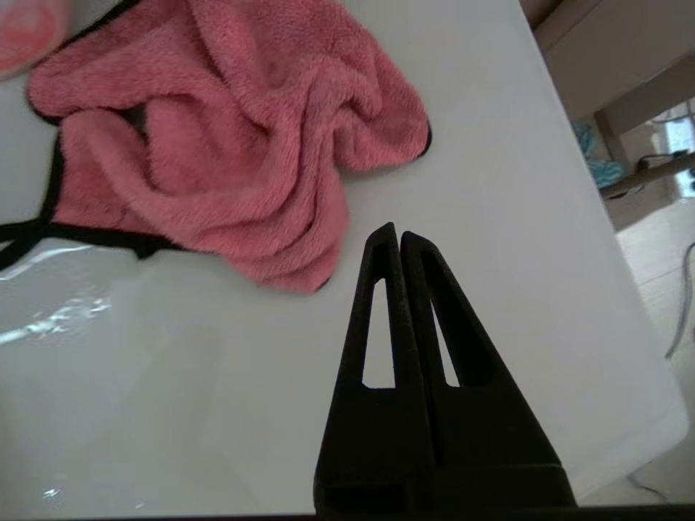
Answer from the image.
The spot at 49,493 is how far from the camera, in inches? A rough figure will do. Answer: 9 in
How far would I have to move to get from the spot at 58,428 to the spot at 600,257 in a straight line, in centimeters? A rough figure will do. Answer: 32 cm
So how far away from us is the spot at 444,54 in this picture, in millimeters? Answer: 285 mm
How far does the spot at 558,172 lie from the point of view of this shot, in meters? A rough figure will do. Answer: 0.29 m
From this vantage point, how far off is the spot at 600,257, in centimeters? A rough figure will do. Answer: 29 cm
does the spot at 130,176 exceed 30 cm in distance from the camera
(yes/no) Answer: no
